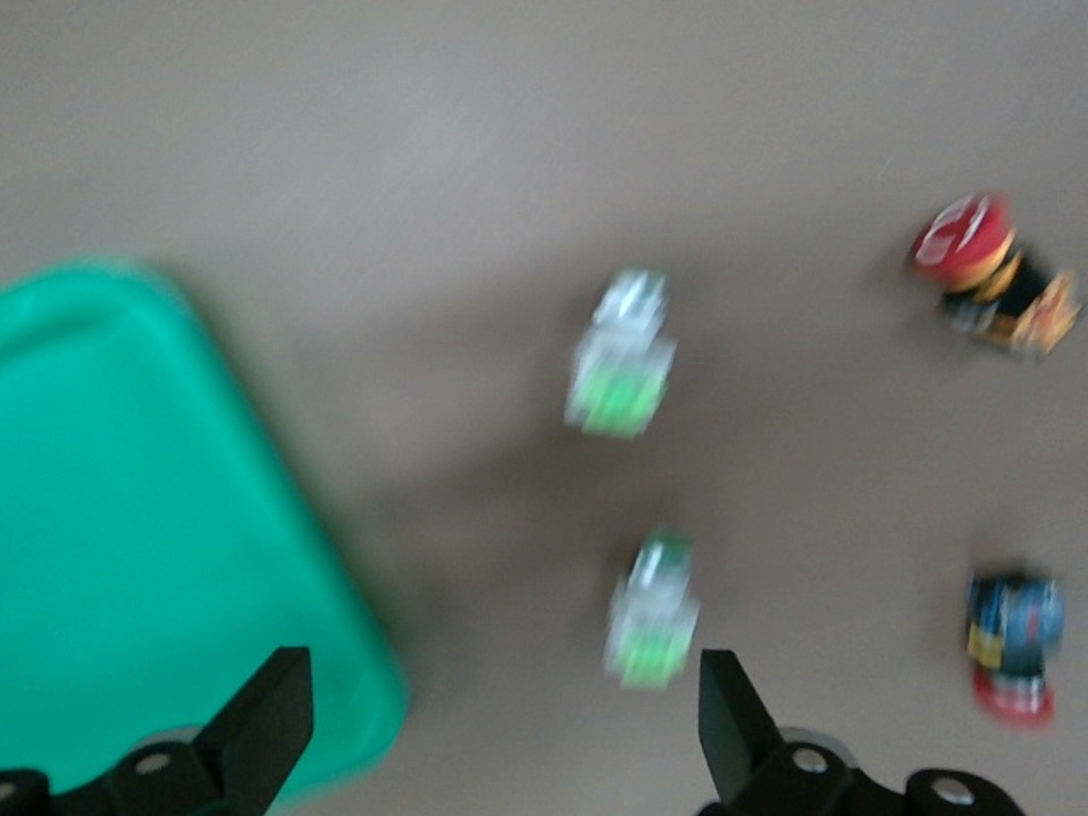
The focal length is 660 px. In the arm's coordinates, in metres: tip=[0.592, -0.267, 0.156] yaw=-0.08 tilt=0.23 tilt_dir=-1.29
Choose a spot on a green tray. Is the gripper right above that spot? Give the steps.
Green tray: pixel (167, 556)
Where the gripper would land: (500, 443)
Offset right in the picture ≈ -0.164 m
Offset up in the picture ≈ -0.048 m
Picture right, in the arm's axes = (cos(yaw), sin(yaw)) = (cos(-0.08), sin(-0.08)) = (0.997, -0.080)
Picture up, in the arm's axes = (-sin(yaw), cos(yaw)) = (0.080, 0.997)
Move = offset right · picture right + offset up · picture up = -0.164 · (0.997, -0.080) + (-0.048) · (0.080, 0.997) = (-0.167, -0.035) m
New position = tip + move = (0.592, -0.267) + (-0.167, -0.035) = (0.425, -0.302) m
Length of the move = √((-0.167)² + (-0.035)²) = 0.171 m
Lined up (within 0.02 m)? 0.171 ≥ 0.02, so no
